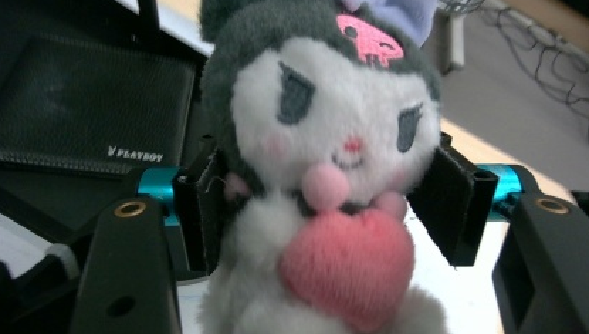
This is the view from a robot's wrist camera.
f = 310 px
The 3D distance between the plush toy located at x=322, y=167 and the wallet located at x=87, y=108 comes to 19 centimetres.
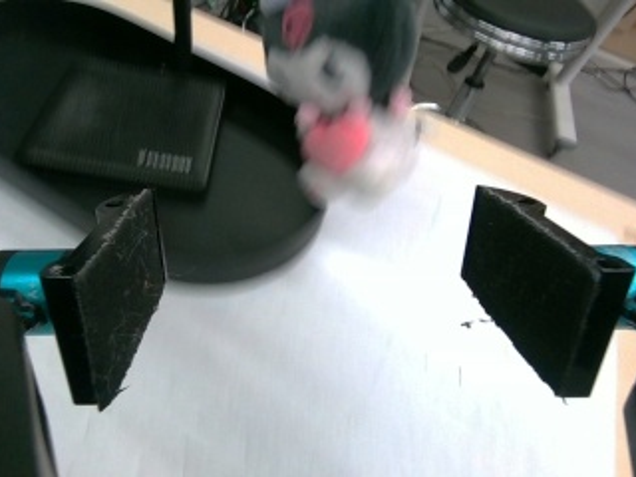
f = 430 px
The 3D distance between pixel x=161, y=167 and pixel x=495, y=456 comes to 23 centimetres.
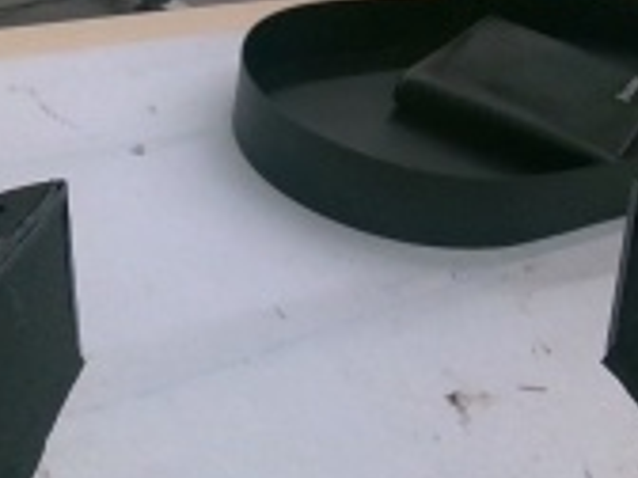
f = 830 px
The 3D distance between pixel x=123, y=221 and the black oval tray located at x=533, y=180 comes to 14 centimetres.
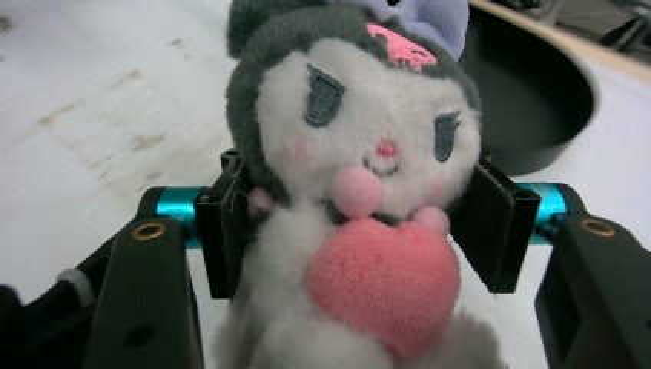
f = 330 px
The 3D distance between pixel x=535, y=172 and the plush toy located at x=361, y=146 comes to 20 centimetres.
